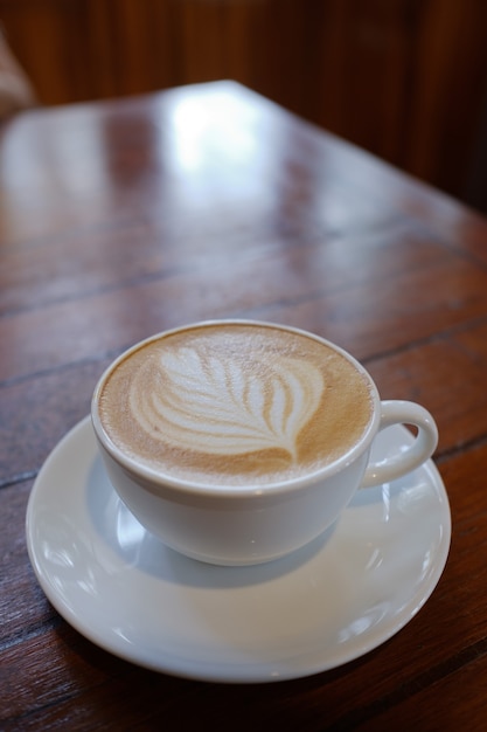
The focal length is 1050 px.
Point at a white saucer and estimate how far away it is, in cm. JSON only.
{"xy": [234, 600], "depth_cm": 36.4}
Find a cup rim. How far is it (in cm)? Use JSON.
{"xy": [231, 489], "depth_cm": 34.1}
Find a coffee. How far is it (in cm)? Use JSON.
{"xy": [235, 404], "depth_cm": 37.8}
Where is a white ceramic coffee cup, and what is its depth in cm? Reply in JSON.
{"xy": [259, 505], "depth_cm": 34.2}
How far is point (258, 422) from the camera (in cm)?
37.0
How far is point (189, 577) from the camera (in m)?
0.373
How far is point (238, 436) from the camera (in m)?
0.365
